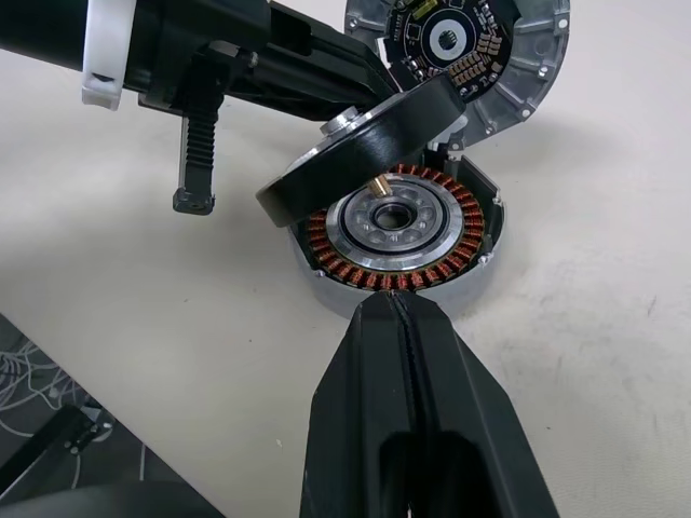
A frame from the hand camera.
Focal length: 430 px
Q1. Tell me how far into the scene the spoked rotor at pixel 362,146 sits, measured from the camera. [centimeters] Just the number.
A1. 13.2

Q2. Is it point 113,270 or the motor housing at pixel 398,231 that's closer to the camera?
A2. motor housing at pixel 398,231

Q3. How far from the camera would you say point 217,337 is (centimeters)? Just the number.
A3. 18.9

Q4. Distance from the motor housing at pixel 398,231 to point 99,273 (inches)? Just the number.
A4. 6.1

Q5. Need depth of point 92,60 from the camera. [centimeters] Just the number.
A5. 11.7

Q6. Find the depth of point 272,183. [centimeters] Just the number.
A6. 14.8

